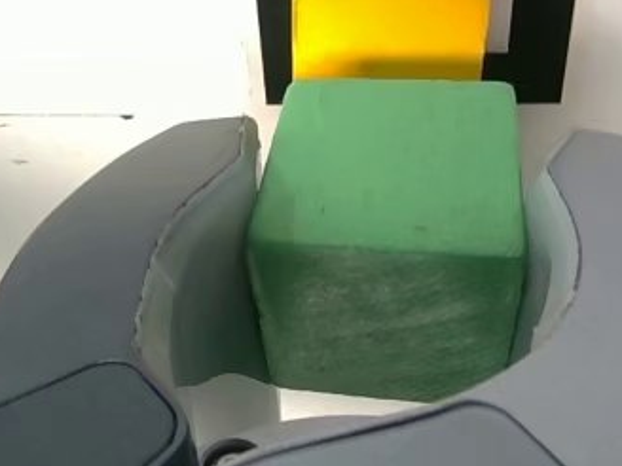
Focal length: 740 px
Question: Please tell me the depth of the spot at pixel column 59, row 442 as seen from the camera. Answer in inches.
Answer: 2.7 inches

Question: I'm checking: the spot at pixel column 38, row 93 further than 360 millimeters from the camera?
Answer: nope

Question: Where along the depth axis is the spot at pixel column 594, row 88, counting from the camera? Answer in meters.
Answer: 0.241 meters

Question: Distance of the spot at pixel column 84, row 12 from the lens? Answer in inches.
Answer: 9.6 inches

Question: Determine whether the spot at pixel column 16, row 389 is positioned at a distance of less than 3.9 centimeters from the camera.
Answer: nope

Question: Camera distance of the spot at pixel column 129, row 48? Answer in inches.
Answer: 9.8 inches

